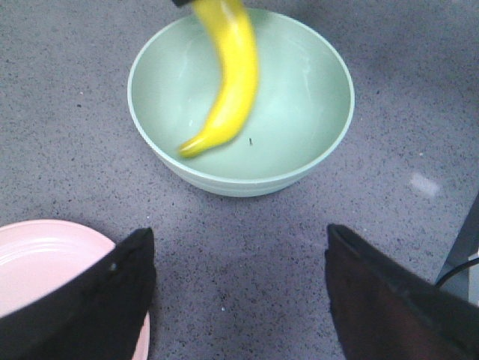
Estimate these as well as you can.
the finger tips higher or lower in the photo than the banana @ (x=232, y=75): lower
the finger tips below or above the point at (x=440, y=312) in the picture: above
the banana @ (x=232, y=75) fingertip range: 10 inches
